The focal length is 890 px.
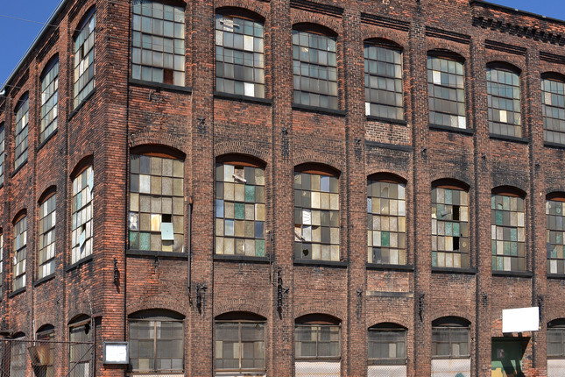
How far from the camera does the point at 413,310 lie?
2365 centimetres

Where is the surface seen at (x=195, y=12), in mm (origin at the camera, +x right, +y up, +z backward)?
(-2133, 4321, -21767)

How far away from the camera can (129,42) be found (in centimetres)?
2080

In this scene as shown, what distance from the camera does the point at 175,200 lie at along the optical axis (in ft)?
68.8

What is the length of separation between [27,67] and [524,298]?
1648 centimetres

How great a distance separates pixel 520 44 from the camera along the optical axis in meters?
27.0

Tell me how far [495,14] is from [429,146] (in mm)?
4959

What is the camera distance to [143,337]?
65.8ft

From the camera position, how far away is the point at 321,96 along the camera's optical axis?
2340 cm

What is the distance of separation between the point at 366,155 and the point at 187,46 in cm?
559

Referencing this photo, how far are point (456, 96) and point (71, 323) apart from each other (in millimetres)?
12429

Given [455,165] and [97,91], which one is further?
[455,165]

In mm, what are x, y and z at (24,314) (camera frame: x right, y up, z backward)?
(-7582, -3684, -26203)

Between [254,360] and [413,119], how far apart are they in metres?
8.05

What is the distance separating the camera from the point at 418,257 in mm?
23924

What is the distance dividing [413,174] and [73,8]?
33.1 feet

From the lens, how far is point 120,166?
20.2 metres

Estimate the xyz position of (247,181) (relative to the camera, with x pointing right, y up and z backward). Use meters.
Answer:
(-0.86, 0.16, -21.97)

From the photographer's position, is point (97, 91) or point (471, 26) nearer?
point (97, 91)

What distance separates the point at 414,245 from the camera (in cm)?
2393

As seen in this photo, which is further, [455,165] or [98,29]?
[455,165]
